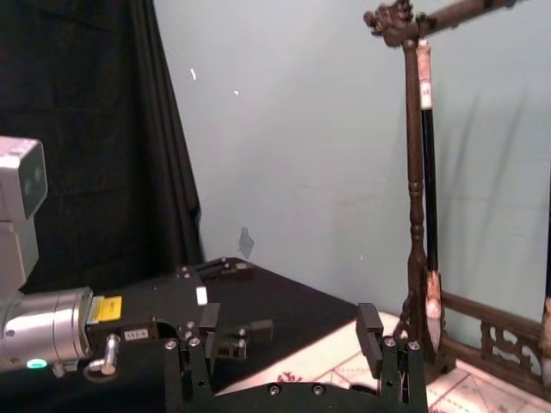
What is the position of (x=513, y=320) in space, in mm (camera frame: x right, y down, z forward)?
(189, 90, 266)

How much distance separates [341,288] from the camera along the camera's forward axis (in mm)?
556

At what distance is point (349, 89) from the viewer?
0.475m

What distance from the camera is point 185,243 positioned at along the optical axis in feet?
2.883

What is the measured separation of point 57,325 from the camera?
251mm

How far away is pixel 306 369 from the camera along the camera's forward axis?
38.7cm

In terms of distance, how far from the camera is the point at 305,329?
1.518 ft

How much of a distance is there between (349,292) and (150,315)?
0.354m

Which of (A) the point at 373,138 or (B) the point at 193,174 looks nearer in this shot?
(A) the point at 373,138

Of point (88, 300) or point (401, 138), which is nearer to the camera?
point (88, 300)

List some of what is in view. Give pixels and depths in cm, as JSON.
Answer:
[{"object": "tall dark wooden brush rack", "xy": [414, 216], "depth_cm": 31.3}]

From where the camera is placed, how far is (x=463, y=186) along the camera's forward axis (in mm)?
397

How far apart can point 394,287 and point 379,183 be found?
15.1 cm

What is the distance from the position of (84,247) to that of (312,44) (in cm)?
66.5

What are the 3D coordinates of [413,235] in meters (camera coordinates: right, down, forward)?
(0.129, 0.026, 0.316)

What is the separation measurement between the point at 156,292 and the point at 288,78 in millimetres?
412

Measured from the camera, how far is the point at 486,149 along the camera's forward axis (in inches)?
14.56

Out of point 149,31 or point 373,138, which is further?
point 149,31
